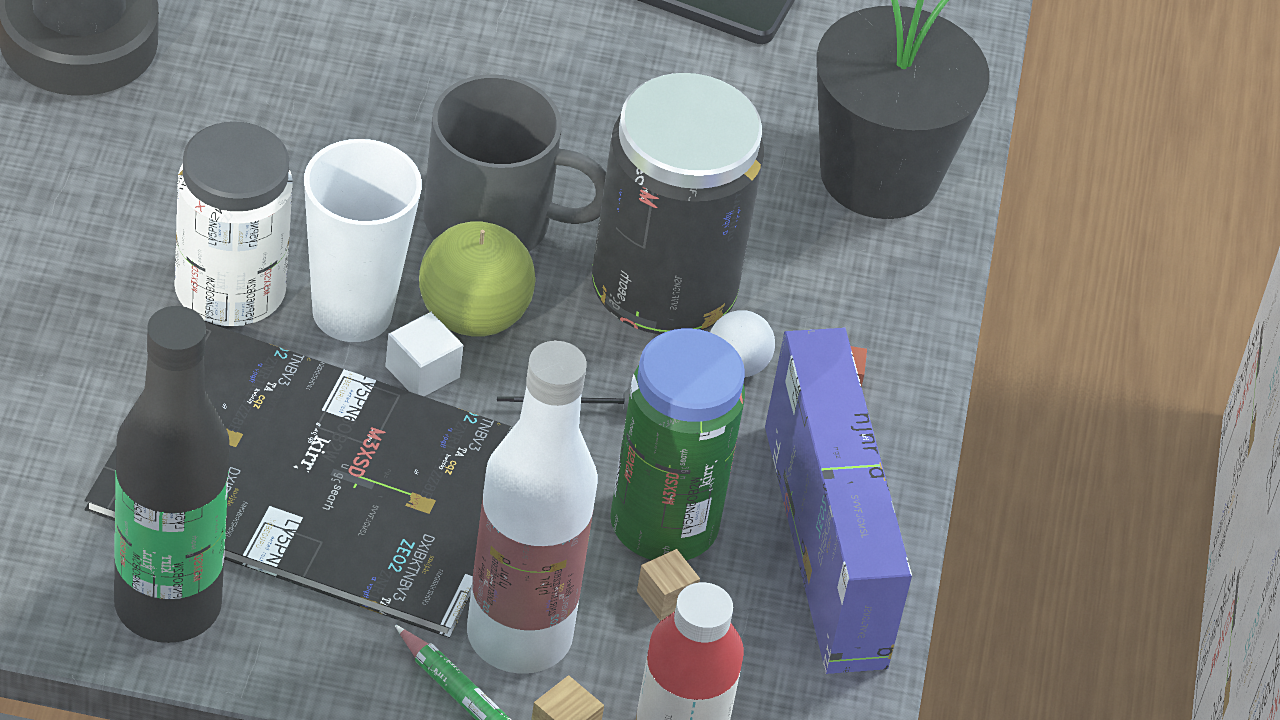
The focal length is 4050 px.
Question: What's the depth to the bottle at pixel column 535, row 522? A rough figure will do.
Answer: 2.2 meters

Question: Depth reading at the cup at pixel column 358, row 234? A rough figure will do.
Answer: 2.3 meters

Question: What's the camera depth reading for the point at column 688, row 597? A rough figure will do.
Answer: 2.1 meters

